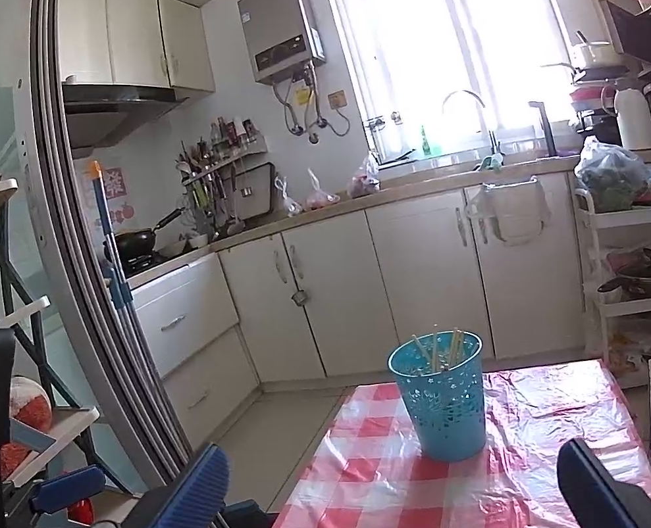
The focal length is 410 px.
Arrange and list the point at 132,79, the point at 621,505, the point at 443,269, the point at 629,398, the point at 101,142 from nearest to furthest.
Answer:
the point at 621,505, the point at 629,398, the point at 443,269, the point at 132,79, the point at 101,142

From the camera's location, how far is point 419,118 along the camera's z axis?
6.288 ft

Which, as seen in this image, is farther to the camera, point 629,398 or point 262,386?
point 262,386

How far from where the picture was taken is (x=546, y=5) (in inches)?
59.66

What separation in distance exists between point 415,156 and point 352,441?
162.1 centimetres

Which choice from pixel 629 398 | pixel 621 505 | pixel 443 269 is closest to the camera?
pixel 621 505

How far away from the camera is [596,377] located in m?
0.56

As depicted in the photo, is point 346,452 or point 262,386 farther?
point 262,386

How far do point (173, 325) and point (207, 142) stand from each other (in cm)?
122.7

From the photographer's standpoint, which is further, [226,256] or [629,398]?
[226,256]

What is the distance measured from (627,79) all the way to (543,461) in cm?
144.3

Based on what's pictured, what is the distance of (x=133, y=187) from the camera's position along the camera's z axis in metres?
2.10

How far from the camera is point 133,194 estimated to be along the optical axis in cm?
209.1

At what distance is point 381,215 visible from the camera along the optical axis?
1.49 m

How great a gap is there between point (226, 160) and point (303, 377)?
47.71 inches

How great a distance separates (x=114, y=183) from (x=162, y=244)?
0.47 meters

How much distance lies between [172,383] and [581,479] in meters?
1.54

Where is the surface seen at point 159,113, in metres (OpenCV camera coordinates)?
(-0.861, -0.788, 1.855)

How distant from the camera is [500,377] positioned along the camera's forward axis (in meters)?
0.68

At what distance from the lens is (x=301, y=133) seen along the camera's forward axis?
6.853 ft

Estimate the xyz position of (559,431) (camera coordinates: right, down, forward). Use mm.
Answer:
(338, 237, 480)

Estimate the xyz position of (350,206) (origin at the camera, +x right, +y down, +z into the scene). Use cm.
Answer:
(9.0, -21.7, 152.3)

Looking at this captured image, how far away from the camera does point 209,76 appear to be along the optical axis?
7.166 feet
